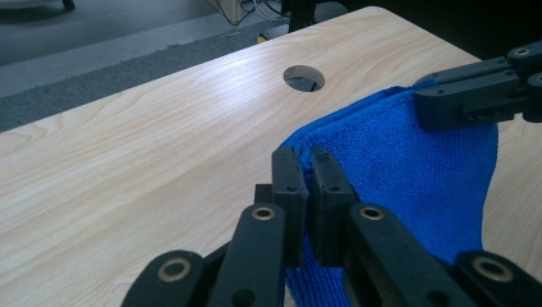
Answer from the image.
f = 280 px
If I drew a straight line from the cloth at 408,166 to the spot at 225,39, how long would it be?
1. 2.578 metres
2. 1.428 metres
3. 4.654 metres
2
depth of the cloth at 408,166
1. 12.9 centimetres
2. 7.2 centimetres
1
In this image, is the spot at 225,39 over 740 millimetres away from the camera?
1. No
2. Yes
2
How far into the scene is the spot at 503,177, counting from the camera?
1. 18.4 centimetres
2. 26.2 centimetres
2
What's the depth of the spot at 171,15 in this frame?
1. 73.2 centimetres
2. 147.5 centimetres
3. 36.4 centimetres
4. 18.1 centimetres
2
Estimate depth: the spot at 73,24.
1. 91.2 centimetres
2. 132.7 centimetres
2
